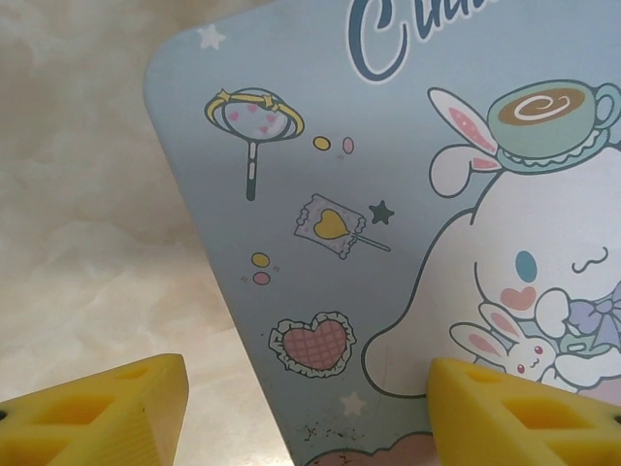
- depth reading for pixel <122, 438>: 0.063 meters
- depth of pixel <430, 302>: 0.096 meters
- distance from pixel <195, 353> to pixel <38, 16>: 0.151 meters
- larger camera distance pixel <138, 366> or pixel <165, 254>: Pixel <165, 254>
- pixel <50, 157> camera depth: 0.152 meters
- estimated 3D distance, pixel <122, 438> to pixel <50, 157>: 0.132 meters
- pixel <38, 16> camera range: 0.152 meters
